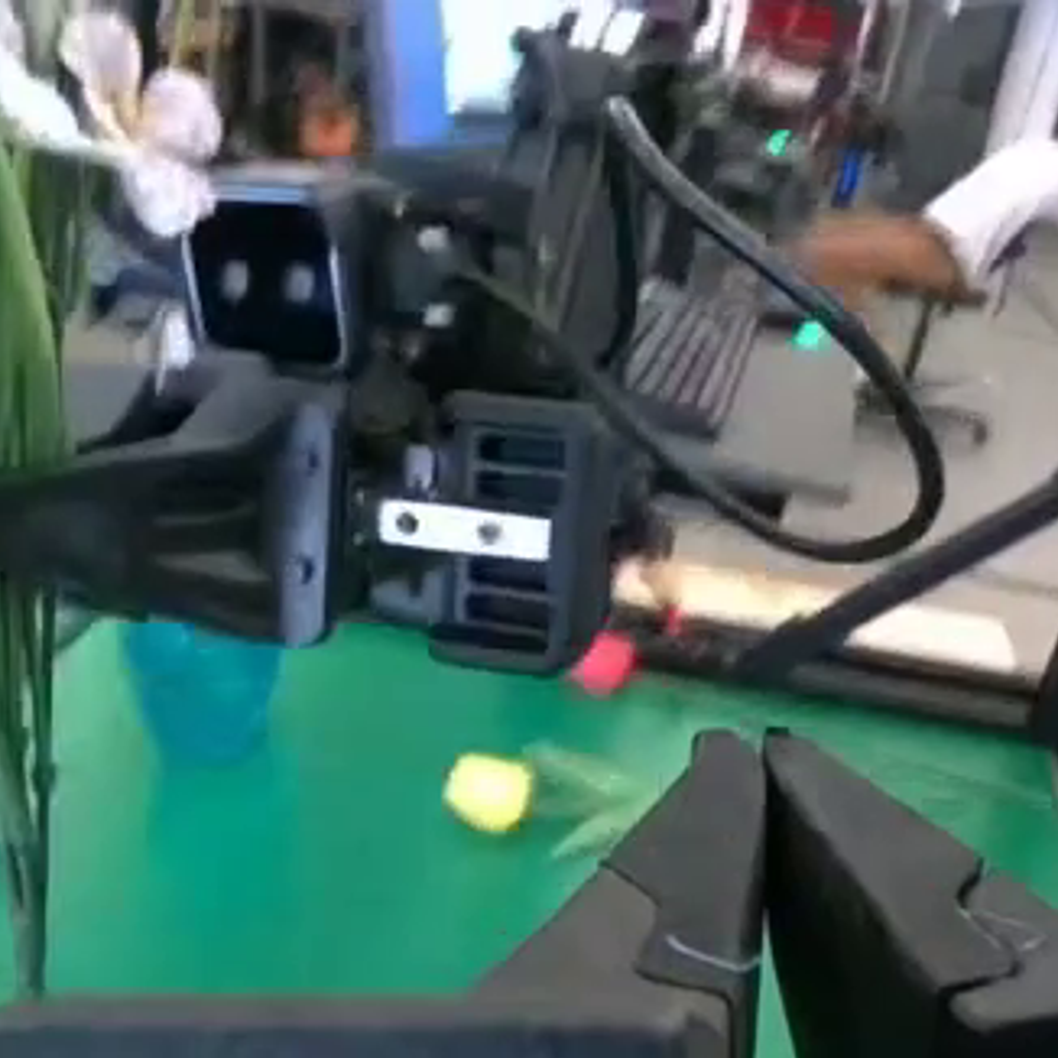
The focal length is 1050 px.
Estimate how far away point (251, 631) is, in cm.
23.3
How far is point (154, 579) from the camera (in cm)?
21.1
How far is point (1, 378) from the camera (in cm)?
18.8
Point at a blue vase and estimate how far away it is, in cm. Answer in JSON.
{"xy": [202, 676], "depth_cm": 55.9}
